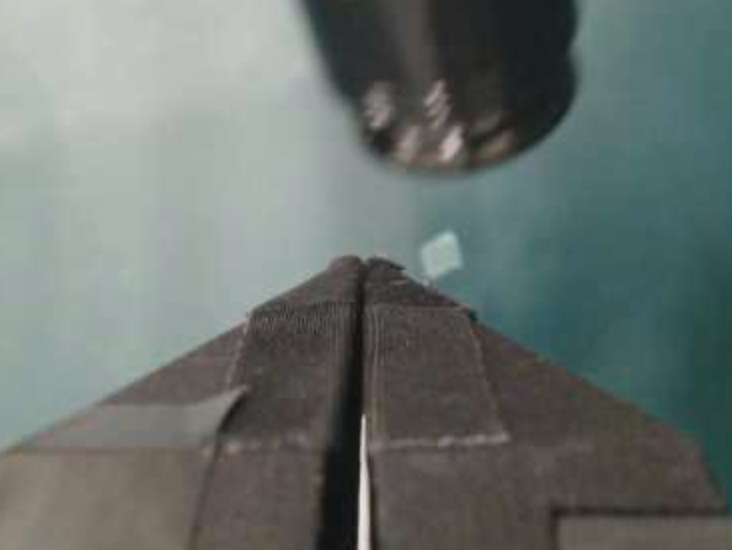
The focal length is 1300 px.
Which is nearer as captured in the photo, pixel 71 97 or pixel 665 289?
pixel 665 289

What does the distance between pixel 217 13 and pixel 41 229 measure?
11.0cm

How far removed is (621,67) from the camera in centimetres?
44.6

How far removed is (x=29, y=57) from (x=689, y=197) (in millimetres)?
264

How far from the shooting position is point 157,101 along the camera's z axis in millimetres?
486

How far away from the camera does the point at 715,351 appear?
0.38 metres

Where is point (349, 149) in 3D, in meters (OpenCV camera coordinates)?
(-0.006, -0.044, 0.452)

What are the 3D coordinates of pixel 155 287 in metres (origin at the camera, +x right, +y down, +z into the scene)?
(-0.071, 0.004, 0.439)

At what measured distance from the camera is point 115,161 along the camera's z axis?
1.555 feet

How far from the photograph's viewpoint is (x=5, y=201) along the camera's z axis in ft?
1.56

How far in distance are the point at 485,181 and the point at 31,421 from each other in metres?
0.17

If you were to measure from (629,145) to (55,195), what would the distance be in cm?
20.4

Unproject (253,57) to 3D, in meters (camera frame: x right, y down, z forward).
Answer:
(-0.042, -0.082, 0.487)

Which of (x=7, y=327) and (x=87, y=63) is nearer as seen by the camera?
(x=7, y=327)

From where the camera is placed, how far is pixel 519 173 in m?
0.43

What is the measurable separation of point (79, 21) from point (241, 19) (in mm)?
69

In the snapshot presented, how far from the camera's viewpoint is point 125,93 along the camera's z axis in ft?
1.61

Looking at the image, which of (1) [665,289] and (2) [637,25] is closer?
(1) [665,289]

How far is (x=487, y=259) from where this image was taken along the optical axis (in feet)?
1.36

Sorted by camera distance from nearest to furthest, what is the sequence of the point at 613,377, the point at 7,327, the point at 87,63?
the point at 613,377, the point at 7,327, the point at 87,63

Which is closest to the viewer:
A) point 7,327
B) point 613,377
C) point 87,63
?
point 613,377

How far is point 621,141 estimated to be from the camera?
42.9cm

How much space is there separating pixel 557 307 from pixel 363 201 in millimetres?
80
